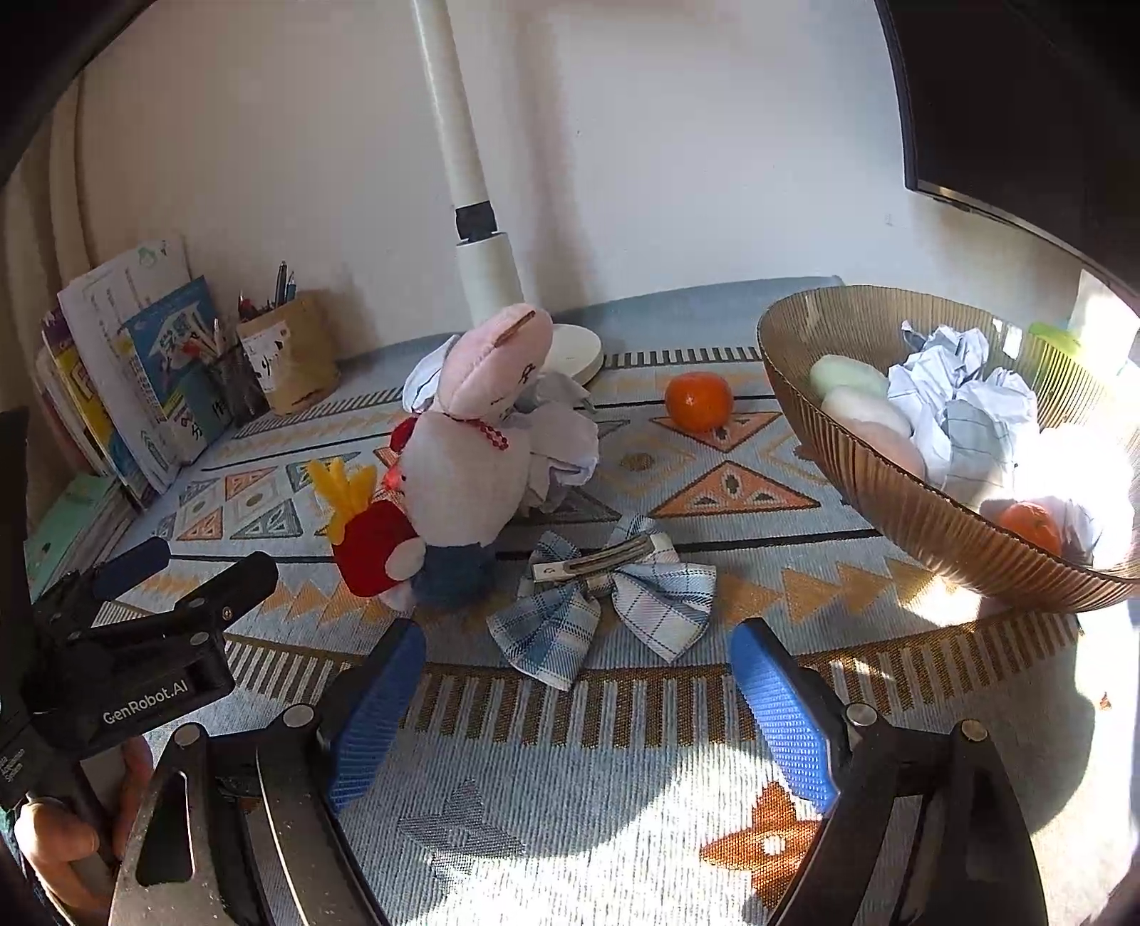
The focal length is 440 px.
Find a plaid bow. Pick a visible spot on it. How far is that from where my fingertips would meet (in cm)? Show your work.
Where the fingertips would meet: at (578, 626), depth ≈ 12.9 cm
Plaid bow: at (662, 596), depth ≈ 16.2 cm
Ahead = object depth − fingertip depth = 16.2 − 12.9 = 3.3 cm
Right of the fingertips ≈ 3.2 cm
Down from the fingertips ≈ -0.2 cm
Distance = √(ahead² + right² + down²) = √(3.3² + 3.2² + (-0.2)²) = 4.6 cm
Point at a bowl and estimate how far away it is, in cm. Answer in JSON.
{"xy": [856, 323], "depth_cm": 23.1}
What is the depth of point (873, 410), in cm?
17.5
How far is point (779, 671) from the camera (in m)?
0.085
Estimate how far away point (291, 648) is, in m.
0.177
